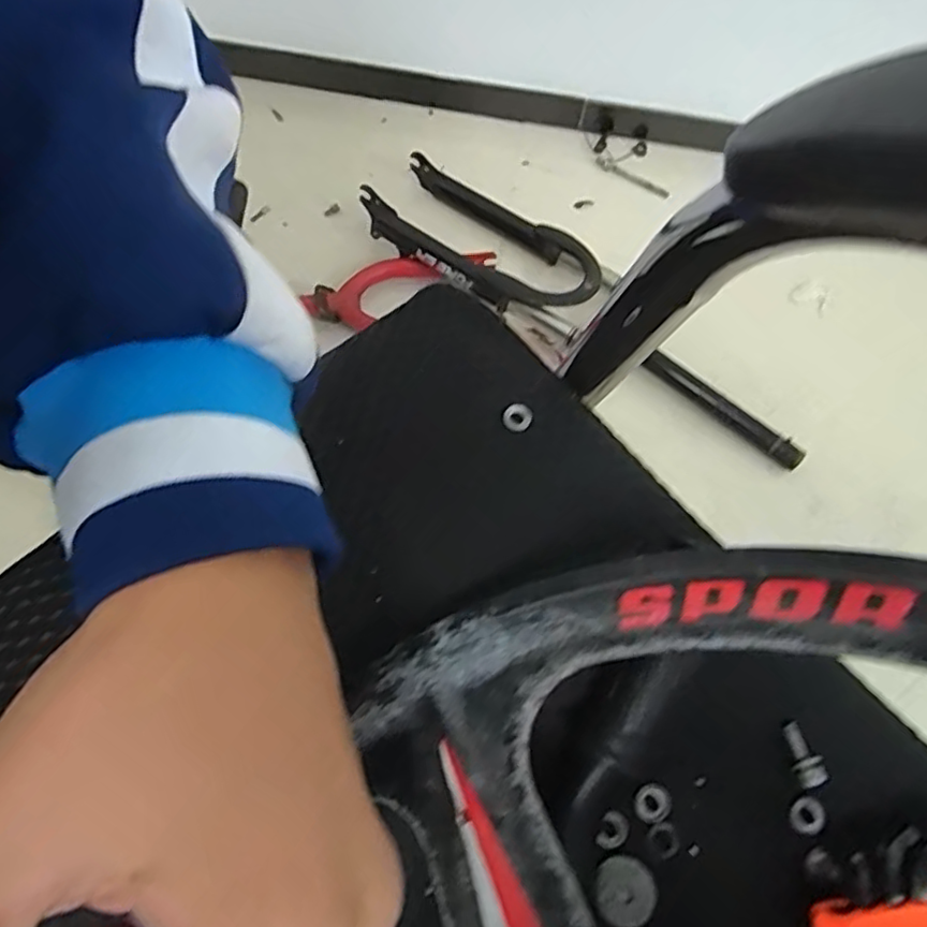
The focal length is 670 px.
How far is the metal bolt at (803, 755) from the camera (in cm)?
25.2
